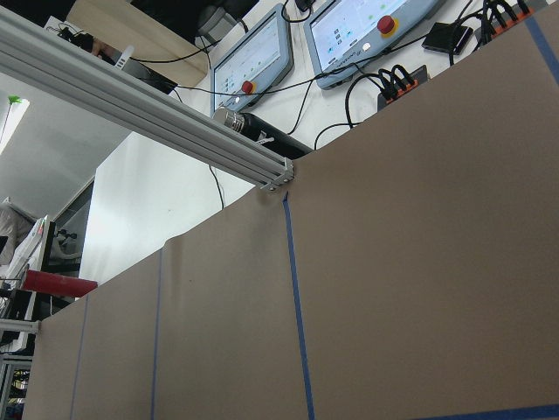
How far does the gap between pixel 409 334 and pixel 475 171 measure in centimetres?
20.0

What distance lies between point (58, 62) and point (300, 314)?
43.3 centimetres

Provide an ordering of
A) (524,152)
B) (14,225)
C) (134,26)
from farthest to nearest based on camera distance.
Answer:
1. (14,225)
2. (134,26)
3. (524,152)

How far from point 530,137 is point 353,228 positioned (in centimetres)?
23.4

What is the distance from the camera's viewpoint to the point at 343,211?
0.578 metres

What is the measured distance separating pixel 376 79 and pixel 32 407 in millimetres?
1348

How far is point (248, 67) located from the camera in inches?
40.78

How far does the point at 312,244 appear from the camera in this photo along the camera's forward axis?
23.73 inches

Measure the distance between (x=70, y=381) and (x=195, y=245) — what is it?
60.6 centimetres

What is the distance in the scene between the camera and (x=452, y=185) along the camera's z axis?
0.473 m

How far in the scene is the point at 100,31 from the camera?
110.7 centimetres

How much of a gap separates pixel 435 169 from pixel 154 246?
0.904m

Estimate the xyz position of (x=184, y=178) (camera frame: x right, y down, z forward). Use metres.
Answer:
(-0.279, -0.089, 1.175)

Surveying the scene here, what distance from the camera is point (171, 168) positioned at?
125.4 centimetres

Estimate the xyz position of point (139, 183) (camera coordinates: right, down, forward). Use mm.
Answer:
(-488, -88, 1397)

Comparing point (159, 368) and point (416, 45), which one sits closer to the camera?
point (416, 45)

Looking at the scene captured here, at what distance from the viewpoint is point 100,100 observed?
481 mm

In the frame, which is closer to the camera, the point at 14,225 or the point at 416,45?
the point at 416,45

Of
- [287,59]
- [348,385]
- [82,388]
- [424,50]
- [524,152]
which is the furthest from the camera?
[82,388]

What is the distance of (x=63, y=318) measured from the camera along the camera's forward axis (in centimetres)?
125.3

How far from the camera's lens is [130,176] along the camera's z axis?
1.474 m

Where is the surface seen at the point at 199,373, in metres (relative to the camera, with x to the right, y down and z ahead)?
(-0.141, 0.287, 0.705)
